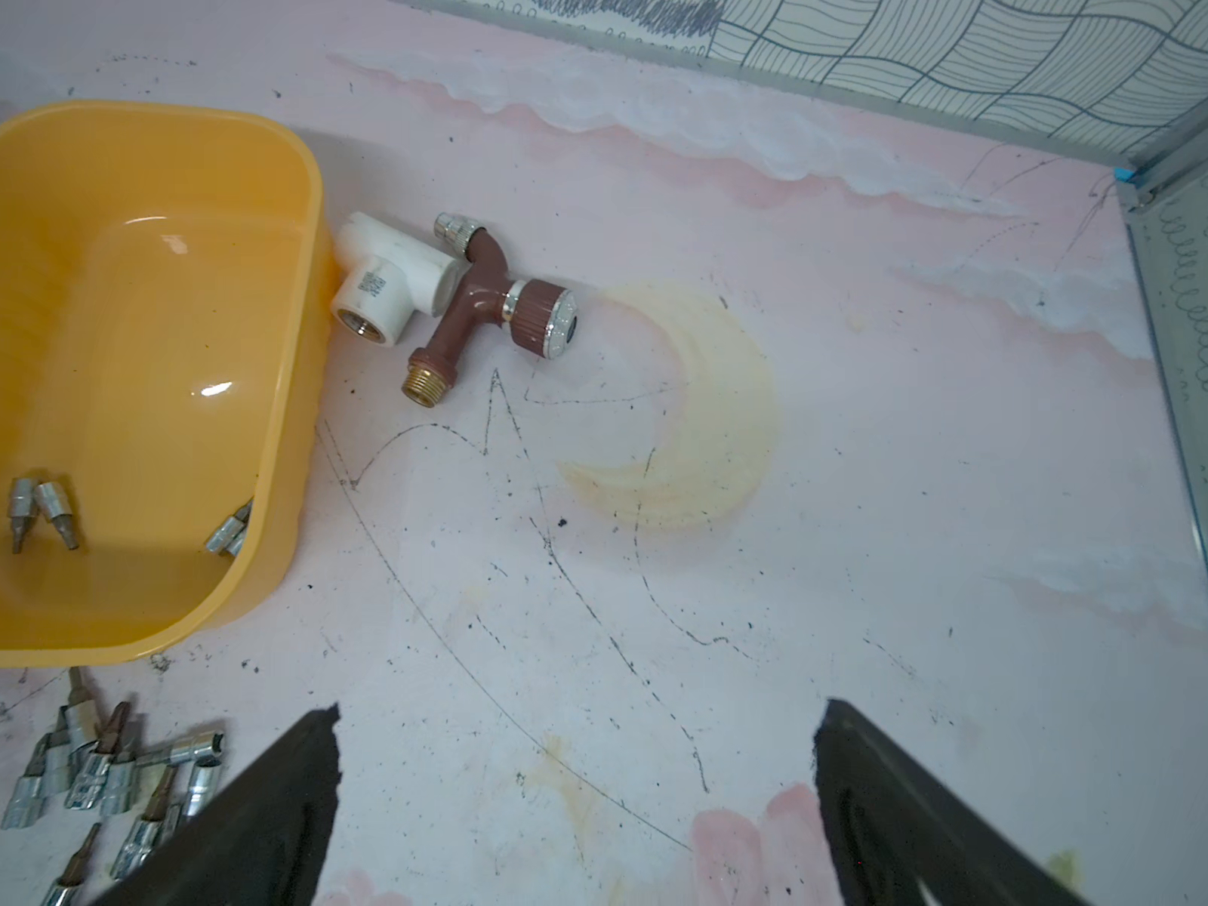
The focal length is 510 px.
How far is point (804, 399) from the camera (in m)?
0.317
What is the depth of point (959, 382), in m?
0.332
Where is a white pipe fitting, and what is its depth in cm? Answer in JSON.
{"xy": [400, 278], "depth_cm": 27.6}
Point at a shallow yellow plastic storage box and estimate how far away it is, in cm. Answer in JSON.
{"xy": [103, 341], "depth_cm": 28.0}
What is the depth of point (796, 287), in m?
0.342
